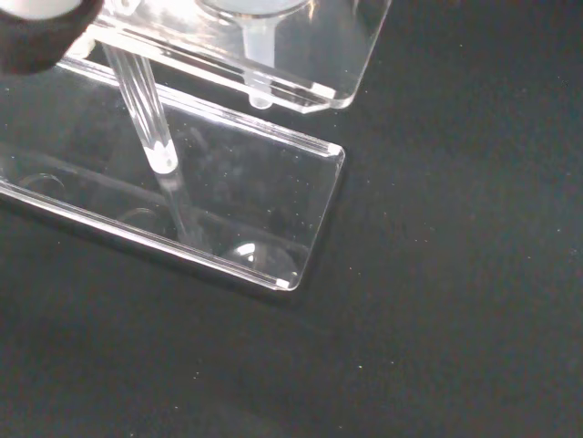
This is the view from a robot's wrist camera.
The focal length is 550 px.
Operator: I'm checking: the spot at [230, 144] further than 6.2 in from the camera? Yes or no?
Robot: yes
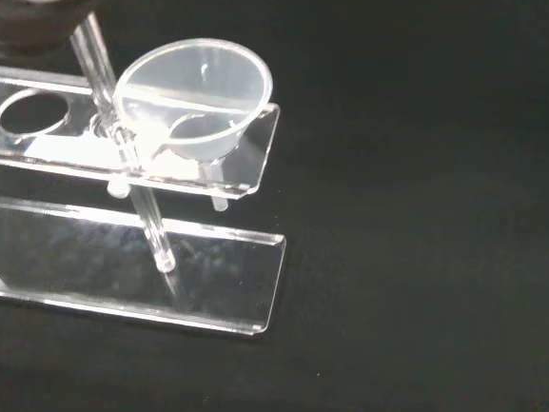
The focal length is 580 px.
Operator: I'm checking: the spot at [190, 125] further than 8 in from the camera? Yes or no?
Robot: yes
